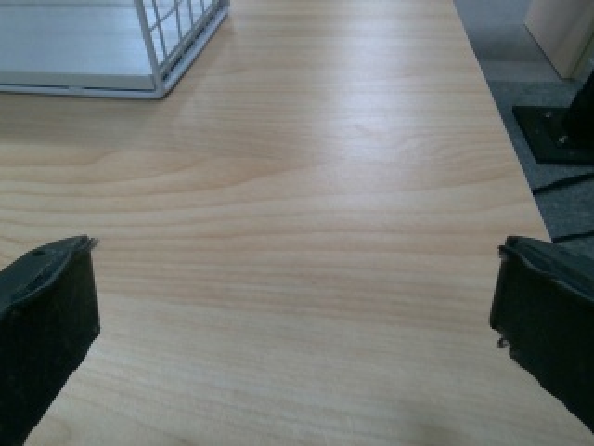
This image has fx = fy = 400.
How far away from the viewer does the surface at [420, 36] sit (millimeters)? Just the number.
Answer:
295
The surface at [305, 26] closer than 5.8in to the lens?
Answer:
no
